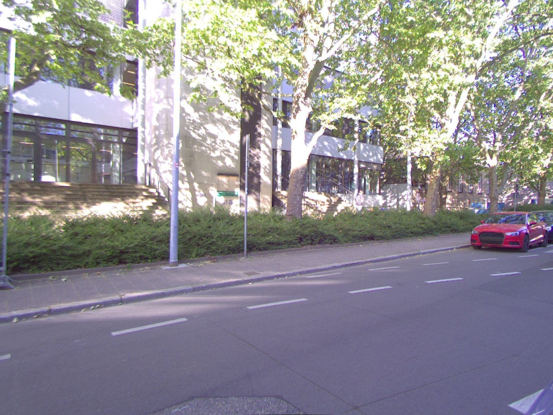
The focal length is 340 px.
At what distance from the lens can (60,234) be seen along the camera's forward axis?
7430 millimetres

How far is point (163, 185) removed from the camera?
55.1ft

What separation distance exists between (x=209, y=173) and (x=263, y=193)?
3.47 m

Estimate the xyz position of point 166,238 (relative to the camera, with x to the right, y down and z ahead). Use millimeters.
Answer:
(-2730, 742, 8691)

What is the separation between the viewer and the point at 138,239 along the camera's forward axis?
322 inches

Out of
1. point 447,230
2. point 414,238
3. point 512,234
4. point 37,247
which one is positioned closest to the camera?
point 37,247

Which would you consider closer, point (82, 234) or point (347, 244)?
point (82, 234)

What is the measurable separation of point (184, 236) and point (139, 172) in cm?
868

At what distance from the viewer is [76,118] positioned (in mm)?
18282

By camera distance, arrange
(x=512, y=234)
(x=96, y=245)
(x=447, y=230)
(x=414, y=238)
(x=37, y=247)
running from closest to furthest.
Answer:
1. (x=37, y=247)
2. (x=96, y=245)
3. (x=512, y=234)
4. (x=414, y=238)
5. (x=447, y=230)

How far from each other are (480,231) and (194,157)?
12887 millimetres

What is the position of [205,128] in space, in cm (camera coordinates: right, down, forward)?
(-356, -381, 1742)

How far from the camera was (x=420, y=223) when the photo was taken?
1530 centimetres

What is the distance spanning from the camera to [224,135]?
18053mm

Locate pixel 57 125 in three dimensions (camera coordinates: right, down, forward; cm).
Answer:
(-1364, -492, 2201)

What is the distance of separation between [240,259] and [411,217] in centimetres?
997

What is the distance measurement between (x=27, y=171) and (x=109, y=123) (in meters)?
4.46

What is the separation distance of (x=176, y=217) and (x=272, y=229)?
305cm

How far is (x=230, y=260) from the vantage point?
29.0ft

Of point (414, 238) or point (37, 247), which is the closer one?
point (37, 247)

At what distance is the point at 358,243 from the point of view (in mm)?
12366

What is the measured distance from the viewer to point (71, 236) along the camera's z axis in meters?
7.79

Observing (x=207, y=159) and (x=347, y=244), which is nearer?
(x=347, y=244)
